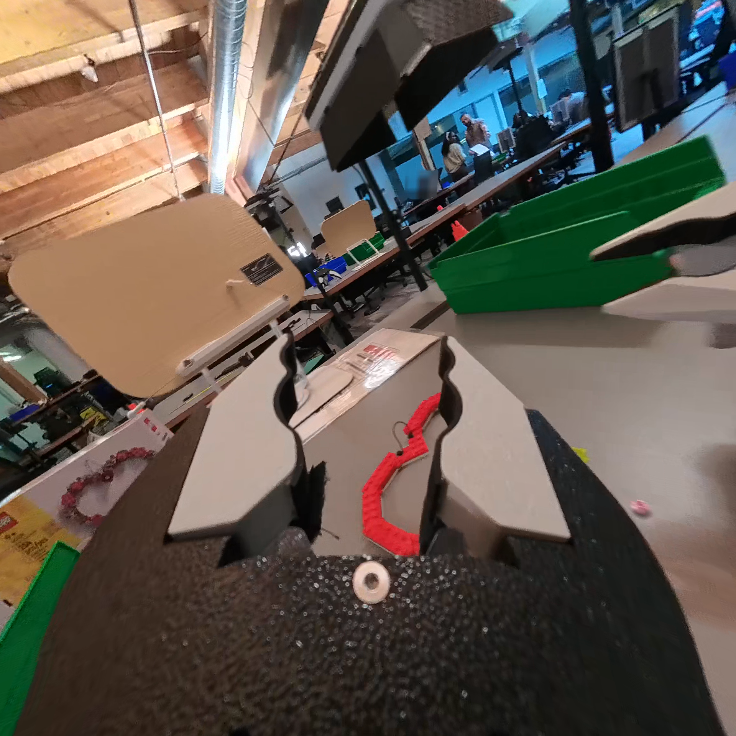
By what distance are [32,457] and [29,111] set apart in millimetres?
3400

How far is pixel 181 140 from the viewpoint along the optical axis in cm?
463.0

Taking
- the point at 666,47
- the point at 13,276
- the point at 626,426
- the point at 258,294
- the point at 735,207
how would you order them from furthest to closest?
the point at 666,47
the point at 258,294
the point at 13,276
the point at 626,426
the point at 735,207

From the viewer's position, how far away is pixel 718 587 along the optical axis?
13.9cm

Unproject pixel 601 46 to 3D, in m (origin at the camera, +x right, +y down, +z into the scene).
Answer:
(3.120, -4.292, 4.123)

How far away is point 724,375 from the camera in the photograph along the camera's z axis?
0.22 meters

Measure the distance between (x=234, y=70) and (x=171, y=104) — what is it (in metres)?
1.31

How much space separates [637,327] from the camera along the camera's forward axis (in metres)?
0.30

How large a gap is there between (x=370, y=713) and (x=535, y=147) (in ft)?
18.36

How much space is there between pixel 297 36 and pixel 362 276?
2603mm

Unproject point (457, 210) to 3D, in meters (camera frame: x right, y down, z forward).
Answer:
(0.610, -1.080, 2.114)

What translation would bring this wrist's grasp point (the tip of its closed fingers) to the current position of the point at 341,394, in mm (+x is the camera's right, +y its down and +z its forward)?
(-43, 58, 353)

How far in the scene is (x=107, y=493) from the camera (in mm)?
398

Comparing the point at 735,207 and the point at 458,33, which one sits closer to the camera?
the point at 735,207

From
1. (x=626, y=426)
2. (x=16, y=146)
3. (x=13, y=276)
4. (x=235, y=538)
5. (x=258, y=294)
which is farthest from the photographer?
(x=16, y=146)

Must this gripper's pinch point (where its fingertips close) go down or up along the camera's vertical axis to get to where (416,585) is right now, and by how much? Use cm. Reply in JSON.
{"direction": "down", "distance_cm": 5.0}

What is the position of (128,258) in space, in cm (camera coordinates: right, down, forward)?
(-34.0, -15.5, 43.8)

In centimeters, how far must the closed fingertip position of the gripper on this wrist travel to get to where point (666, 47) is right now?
197.4

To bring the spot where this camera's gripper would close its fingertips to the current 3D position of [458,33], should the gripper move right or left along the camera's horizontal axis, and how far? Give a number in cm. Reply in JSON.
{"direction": "right", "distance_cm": 11.2}

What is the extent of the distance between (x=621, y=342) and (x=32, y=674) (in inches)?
20.72

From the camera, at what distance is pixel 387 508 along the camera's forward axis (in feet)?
0.88

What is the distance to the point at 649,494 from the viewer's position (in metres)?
0.18

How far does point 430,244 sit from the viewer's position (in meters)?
2.20

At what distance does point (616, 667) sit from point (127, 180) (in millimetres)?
6227

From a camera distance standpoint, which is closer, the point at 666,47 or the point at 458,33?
the point at 458,33

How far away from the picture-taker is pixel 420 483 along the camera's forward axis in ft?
0.90

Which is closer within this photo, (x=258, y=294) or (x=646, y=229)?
(x=646, y=229)
